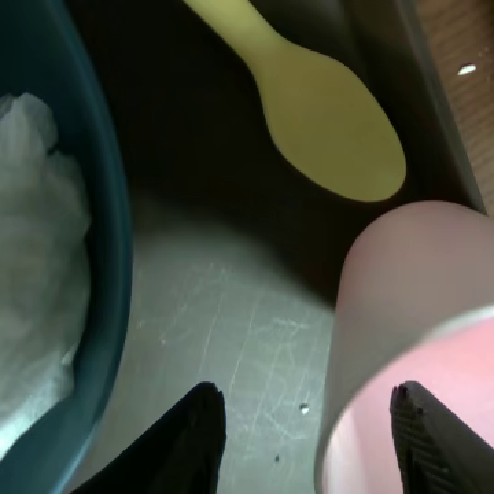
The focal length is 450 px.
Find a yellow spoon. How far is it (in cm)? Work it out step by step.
Position in the image: (321, 111)
Edges: (265, 113), (340, 62)
Size in pixels = sqrt((340 - 265)^2 + (113 - 62)^2) = 91 px
Real size ≈ 2.8 cm
Distance = focal length * real size / size in pixels = 450 * 2.8 / 91 = 13.8 cm
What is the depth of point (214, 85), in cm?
13.3
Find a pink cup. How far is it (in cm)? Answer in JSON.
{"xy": [480, 358], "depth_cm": 13.7}
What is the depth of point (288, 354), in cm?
16.0
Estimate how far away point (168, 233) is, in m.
0.140
